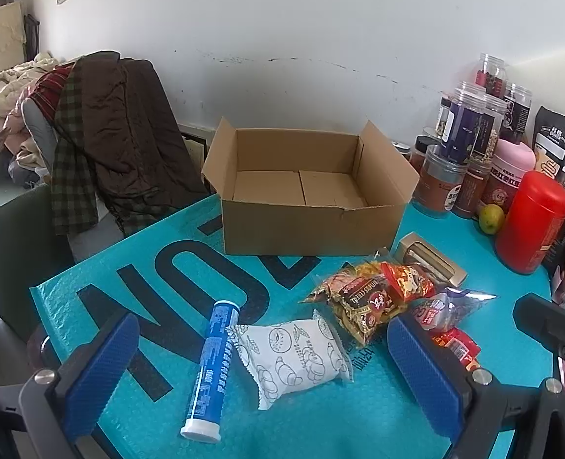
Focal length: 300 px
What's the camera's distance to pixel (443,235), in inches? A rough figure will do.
Around 18 in

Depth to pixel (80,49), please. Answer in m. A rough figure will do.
Around 1.24 m

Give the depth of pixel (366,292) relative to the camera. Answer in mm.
Around 276 mm

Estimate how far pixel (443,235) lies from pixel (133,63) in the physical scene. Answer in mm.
Around 961 mm

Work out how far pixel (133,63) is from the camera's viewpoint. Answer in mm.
Around 761 mm

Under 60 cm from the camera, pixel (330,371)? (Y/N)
Y

